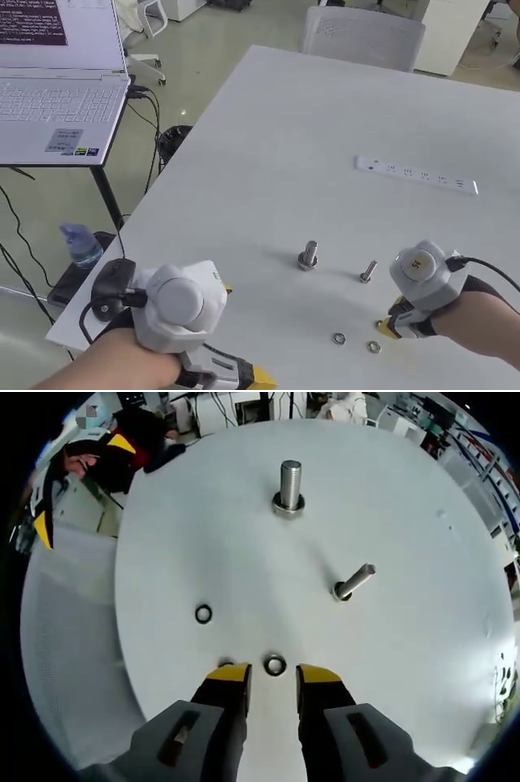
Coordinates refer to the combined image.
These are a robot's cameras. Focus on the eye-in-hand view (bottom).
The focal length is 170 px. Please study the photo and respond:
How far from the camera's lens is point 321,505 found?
0.608 ft

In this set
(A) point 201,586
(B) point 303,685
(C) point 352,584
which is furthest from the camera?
(A) point 201,586

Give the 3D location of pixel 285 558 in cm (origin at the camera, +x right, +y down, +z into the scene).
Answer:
(1.9, -3.1, 16.5)

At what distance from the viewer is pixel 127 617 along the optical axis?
156mm

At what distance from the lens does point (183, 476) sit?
0.227 meters

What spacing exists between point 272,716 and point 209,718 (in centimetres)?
9.7

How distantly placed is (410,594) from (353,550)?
0.086 m

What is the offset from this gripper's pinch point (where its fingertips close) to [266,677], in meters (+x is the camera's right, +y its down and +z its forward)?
(-0.004, 0.011, 0.008)

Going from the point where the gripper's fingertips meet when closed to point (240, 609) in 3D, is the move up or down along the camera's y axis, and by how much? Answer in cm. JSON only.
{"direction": "up", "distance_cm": 4.5}

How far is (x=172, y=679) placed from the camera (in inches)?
5.29

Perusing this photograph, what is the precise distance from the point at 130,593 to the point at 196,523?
122mm

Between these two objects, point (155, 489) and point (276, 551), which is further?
point (155, 489)

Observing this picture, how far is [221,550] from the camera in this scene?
0.564 feet

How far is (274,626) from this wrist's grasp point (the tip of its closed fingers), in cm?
3.7

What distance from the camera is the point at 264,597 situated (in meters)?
0.155

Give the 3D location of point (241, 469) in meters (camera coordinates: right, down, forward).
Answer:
(-0.039, -0.187, 0.217)

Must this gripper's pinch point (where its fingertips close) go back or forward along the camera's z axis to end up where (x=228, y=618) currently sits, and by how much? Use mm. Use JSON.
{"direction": "forward", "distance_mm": 25}

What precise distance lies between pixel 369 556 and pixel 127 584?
0.293 metres

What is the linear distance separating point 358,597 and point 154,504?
0.313 m

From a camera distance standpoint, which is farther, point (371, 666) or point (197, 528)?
point (197, 528)

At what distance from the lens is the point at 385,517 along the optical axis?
7.04 inches

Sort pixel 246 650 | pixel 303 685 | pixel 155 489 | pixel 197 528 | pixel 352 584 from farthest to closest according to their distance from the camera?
pixel 155 489, pixel 197 528, pixel 246 650, pixel 352 584, pixel 303 685

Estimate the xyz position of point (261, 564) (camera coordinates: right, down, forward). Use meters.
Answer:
(-0.005, -0.025, 0.164)

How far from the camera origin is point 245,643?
5.64 inches

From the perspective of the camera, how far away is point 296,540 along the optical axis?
0.171m

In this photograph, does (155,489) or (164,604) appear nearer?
(164,604)

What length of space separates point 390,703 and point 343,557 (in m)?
0.164
